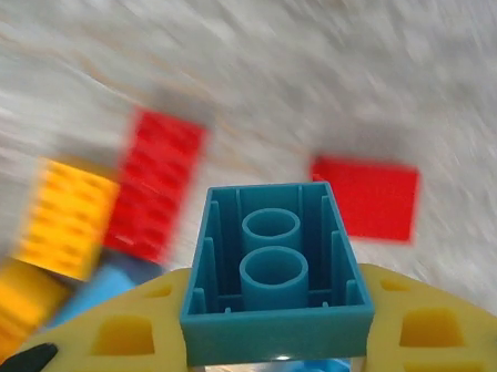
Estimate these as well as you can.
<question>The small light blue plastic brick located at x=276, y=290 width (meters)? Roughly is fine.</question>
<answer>roughly 0.03 meters</answer>
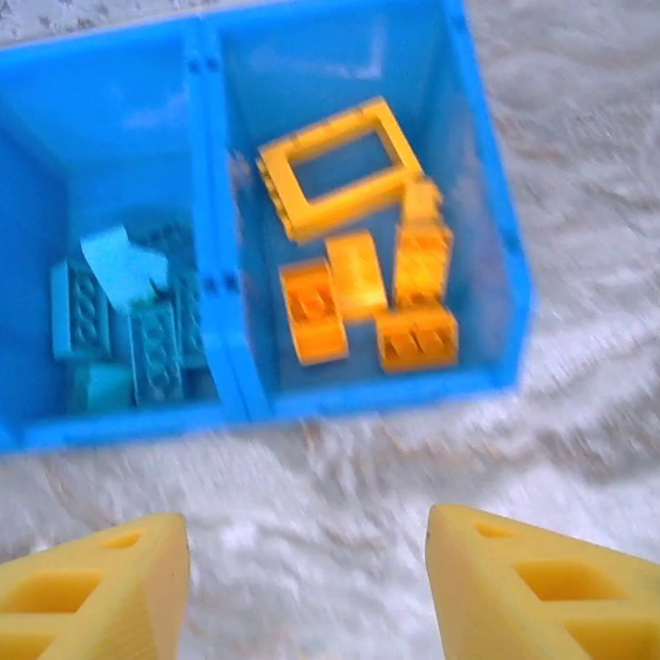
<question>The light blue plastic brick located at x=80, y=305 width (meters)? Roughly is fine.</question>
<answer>roughly 0.04 meters</answer>
